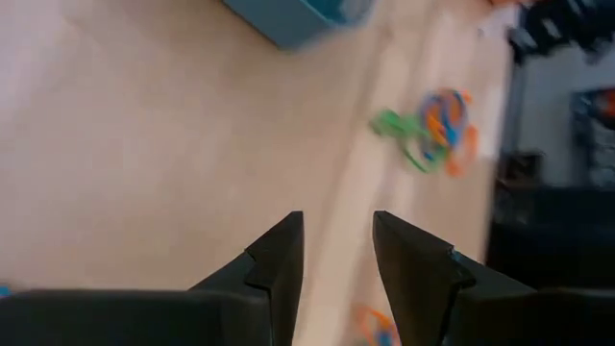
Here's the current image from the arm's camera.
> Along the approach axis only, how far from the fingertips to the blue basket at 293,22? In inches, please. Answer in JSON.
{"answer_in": 4.7}
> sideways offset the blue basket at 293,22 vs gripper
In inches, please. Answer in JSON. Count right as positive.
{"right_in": -0.8}
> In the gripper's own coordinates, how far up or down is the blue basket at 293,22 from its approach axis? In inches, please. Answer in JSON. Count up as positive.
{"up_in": 3.1}
